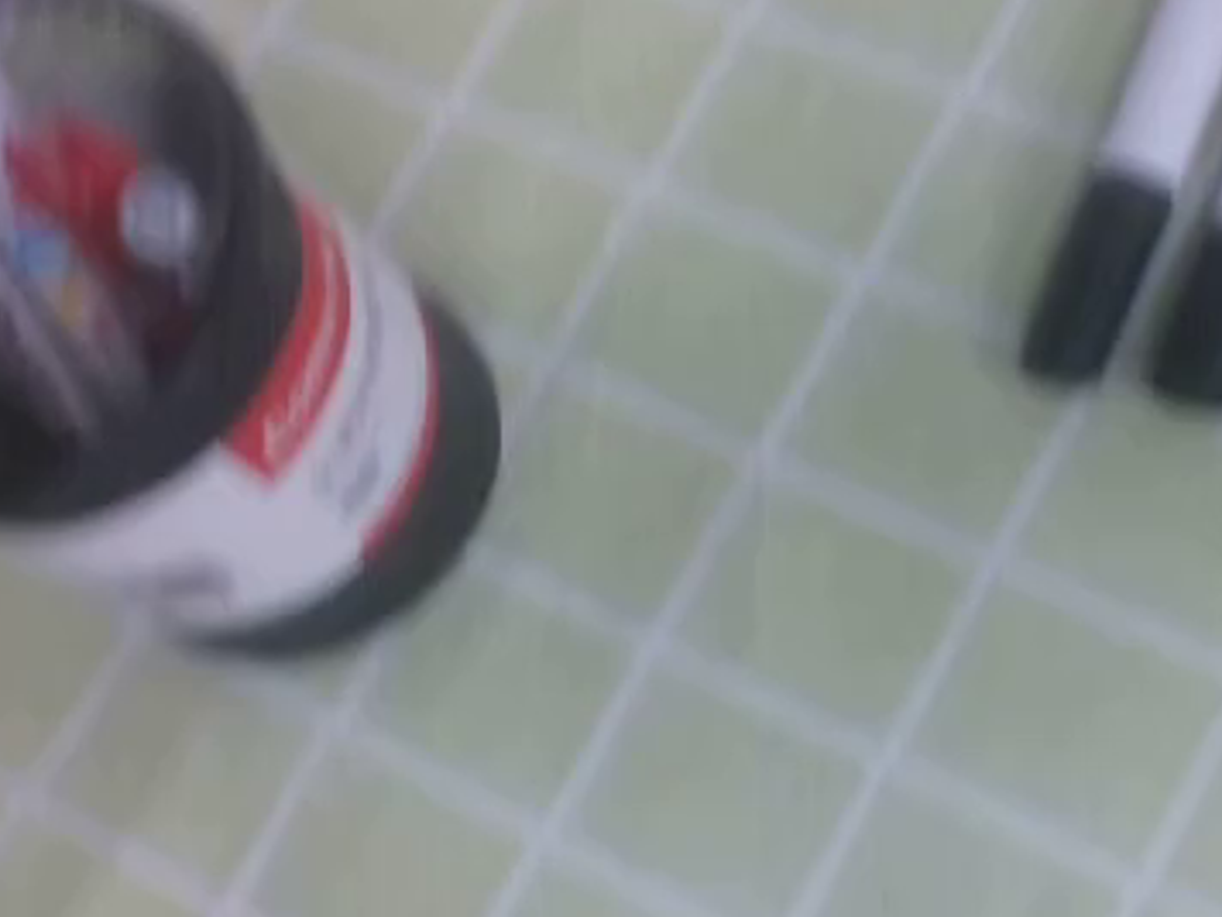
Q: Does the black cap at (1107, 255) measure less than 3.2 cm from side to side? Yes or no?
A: Yes
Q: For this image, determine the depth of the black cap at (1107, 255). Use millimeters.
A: 356 mm
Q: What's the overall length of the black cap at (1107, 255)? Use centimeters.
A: 3.7 cm
